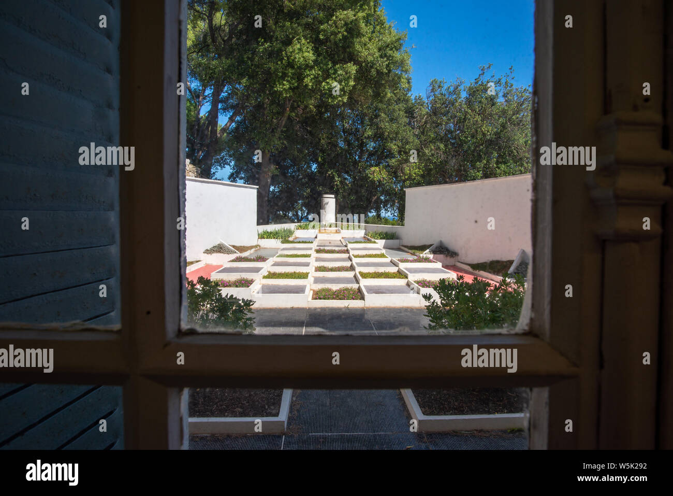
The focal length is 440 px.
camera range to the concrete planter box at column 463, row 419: 482.1 centimeters
